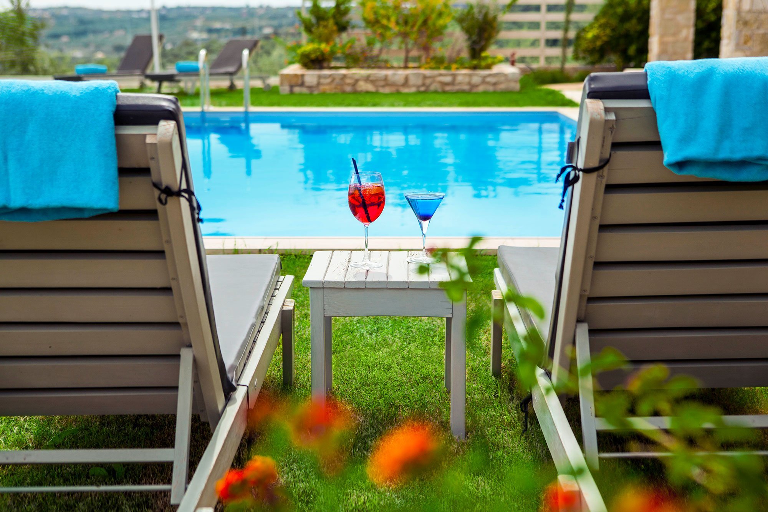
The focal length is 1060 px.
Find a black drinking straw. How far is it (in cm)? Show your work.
Position in the image: (361, 191)
Edges: (352, 157), (368, 221)
Size in the image = sqrt((368 - 352)^2 + (221 - 157)^2) = 66 px
Real size ≈ 13.9 cm
Depth = focal length * real size / size in the image = 1060 * 13.9 / 66 = 223.2 cm
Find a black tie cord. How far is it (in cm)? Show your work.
Position in the image: (575, 176)
Edges: (557, 207), (609, 154)
Size in the image = sqrt((609 - 557)^2 + (207 - 154)^2) = 74 px
Real size ≈ 13.3 cm
Depth = focal length * real size / size in the image = 1060 * 13.3 / 74 = 190.5 cm
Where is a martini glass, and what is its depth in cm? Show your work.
Position in the image: (424, 217)
Edges: (422, 263), (424, 192)
Size in the image = sqrt((424 - 422)^2 + (263 - 192)^2) = 71 px
Real size ≈ 14.7 cm
Depth = focal length * real size / size in the image = 1060 * 14.7 / 71 = 219.5 cm
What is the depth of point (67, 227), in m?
1.865
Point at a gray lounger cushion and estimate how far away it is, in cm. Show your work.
Position in the image: (240, 300)
Edges: (229, 377), (246, 254)
Size in the image = sqrt((246 - 229)^2 + (377 - 254)^2) = 124 px
Real size ≈ 27.8 cm
Depth = focal length * real size / size in the image = 1060 * 27.8 / 124 = 237.6 cm
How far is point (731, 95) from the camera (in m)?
1.810
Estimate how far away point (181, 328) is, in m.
1.954
